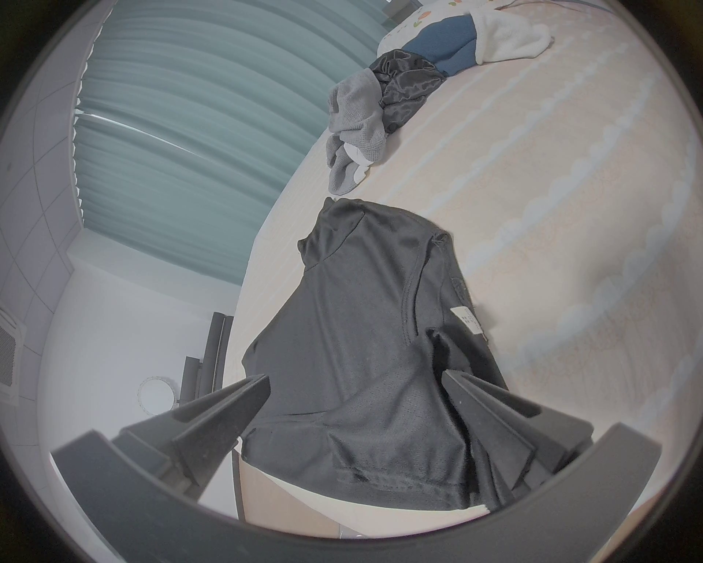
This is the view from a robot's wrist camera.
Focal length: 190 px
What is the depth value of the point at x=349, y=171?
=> About 34.2 cm.
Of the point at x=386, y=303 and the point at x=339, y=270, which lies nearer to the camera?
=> The point at x=386, y=303 is closer.
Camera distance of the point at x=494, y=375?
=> I'd say 9.3 cm.
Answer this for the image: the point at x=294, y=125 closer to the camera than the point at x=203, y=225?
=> Yes
